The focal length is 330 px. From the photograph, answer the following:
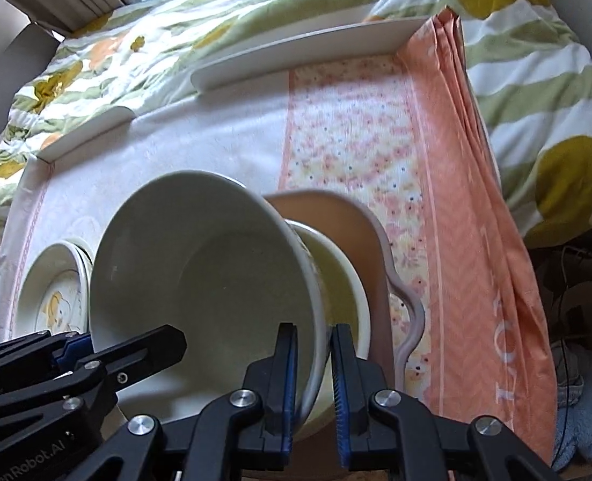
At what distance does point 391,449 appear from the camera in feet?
0.205

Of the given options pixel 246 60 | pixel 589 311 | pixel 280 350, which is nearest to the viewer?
pixel 280 350

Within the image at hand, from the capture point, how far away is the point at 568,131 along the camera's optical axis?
328 millimetres

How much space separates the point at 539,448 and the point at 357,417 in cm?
13.9

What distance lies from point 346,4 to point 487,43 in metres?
0.283

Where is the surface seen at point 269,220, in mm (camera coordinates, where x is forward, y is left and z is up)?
(102, 8, 6)

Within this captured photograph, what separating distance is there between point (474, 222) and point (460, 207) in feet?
0.047

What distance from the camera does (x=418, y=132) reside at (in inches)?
9.15

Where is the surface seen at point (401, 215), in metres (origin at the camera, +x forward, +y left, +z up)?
(0.213, -0.070, 0.017)

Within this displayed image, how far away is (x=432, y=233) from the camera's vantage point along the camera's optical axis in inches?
7.91

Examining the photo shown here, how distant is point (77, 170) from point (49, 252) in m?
0.174

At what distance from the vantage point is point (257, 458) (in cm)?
6.3

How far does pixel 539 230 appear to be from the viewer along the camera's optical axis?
0.375m

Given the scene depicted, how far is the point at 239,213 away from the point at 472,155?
136 mm

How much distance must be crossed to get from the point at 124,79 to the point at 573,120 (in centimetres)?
110.5

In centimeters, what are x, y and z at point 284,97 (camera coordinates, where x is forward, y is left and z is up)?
(29.4, 1.2, 13.6)

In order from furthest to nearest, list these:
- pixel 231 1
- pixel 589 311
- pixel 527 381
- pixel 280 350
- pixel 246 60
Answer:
pixel 231 1 > pixel 589 311 > pixel 246 60 > pixel 527 381 > pixel 280 350

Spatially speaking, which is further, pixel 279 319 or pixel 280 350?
pixel 279 319

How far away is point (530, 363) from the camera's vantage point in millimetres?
129

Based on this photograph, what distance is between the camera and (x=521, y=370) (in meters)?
0.132

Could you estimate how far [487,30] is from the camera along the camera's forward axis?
1.413 feet

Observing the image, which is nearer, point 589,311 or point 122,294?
point 122,294
